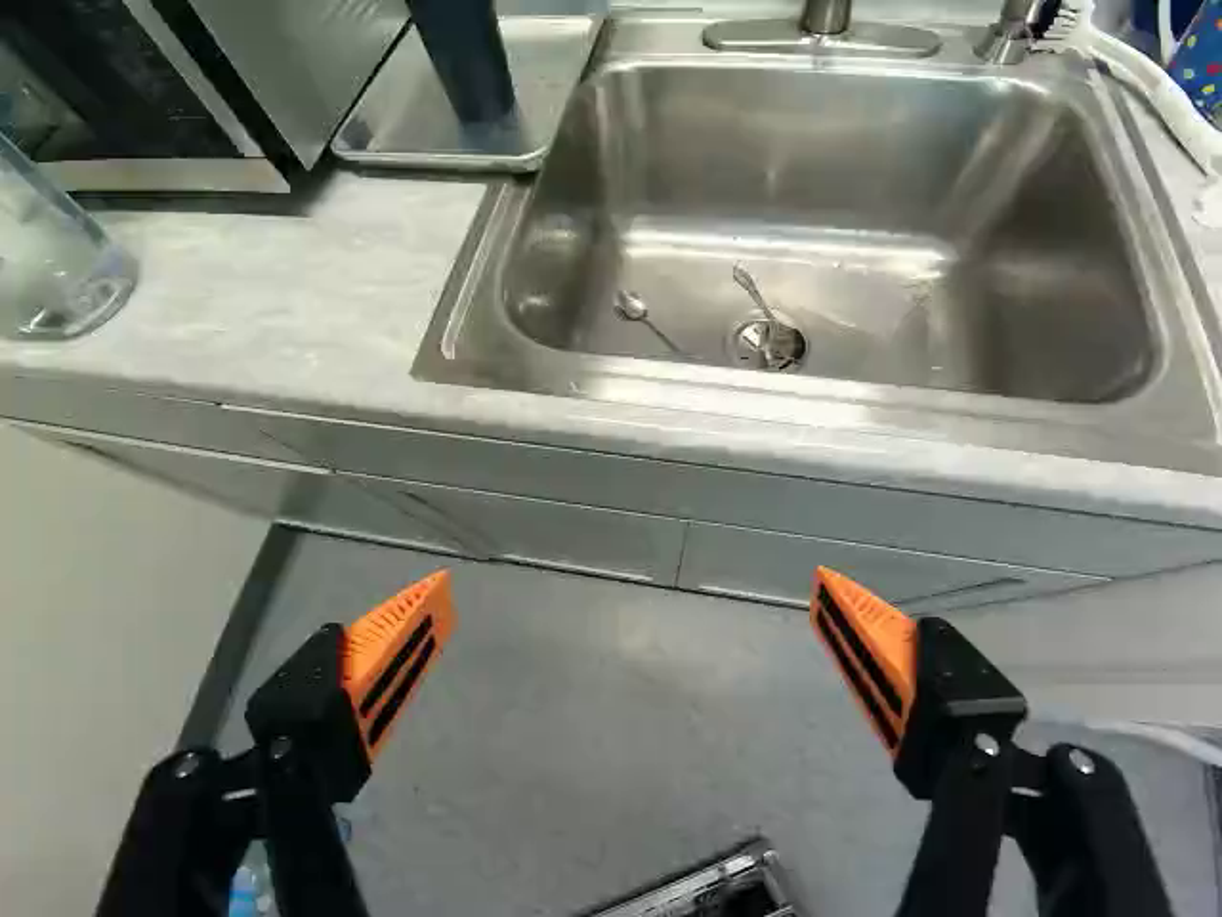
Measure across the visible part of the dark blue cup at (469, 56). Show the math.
Real size: about 6.9 cm
Edges: (433, 65), (502, 48)
Size in the image = sqrt((502 - 433)^2 + (65 - 48)^2) = 71 px
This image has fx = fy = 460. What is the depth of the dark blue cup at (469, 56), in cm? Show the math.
Distance = focal length * real size / size in the image = 460 * 6.9 / 71 = 44.7 cm
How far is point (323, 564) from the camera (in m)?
1.231
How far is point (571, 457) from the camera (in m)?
0.380
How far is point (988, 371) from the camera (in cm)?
52.9
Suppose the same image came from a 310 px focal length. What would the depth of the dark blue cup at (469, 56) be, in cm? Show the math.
Distance = focal length * real size / size in the image = 310 * 6.9 / 71 = 30.1 cm
